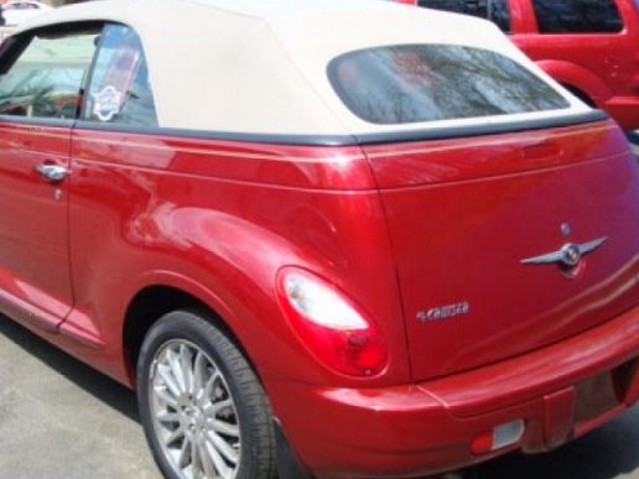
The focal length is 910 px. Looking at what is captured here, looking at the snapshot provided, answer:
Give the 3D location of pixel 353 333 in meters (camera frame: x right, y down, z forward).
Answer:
(0.10, 0.27, 2.61)

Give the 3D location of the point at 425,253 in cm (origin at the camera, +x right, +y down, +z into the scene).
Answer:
(31, 4, 271)

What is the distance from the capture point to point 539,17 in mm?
8766

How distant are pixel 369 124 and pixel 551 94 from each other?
1.06m

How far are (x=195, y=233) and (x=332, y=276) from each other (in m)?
0.54

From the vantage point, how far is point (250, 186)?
113 inches

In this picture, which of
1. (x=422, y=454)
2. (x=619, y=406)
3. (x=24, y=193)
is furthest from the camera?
(x=24, y=193)

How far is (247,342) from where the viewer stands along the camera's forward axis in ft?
9.08

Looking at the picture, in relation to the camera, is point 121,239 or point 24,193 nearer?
point 121,239

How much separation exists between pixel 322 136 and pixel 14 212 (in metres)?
1.87

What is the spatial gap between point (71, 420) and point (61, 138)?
1.19 meters

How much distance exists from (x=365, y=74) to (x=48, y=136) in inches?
56.3

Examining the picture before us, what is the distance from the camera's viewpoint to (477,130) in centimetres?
303

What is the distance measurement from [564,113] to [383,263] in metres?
1.20

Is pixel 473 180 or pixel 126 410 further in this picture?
pixel 126 410

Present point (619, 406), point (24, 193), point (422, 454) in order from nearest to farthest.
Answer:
point (422, 454), point (619, 406), point (24, 193)

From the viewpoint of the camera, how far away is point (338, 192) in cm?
266

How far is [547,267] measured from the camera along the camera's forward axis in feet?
9.63

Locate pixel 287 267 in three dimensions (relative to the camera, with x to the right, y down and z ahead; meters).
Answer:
(-0.09, 0.08, 2.69)

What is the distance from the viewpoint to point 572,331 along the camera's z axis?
9.90ft

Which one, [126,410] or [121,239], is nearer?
[121,239]

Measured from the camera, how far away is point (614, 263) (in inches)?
125

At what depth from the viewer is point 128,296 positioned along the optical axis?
326cm
